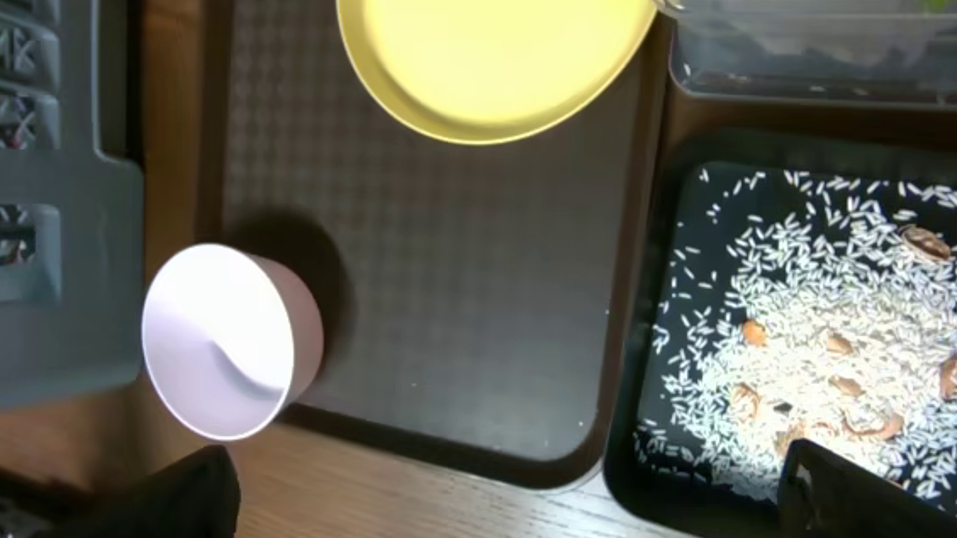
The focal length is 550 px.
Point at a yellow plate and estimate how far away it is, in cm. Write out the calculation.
Pixel: (486, 60)
Edges: (353, 65), (625, 65)
Apparent size = 625 - 353 = 272 px
Physical size ~ 15.3 cm
Depth = focal length * physical size / apparent size = 550 * 15.3 / 272 = 30.9 cm
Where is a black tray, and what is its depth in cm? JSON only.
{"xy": [669, 501], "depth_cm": 28.7}
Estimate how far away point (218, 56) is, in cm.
37.2
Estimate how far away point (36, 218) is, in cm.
34.8
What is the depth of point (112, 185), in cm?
38.5
